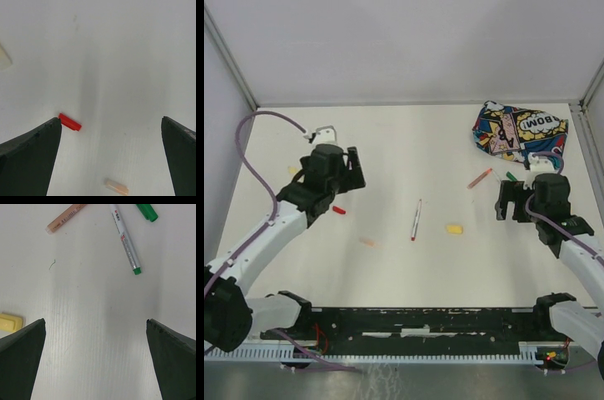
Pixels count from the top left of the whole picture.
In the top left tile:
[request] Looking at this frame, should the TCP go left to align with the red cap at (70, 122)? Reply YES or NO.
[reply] YES
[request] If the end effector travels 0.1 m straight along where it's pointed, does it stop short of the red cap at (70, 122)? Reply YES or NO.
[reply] NO
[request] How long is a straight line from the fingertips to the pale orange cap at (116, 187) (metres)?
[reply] 0.196 m
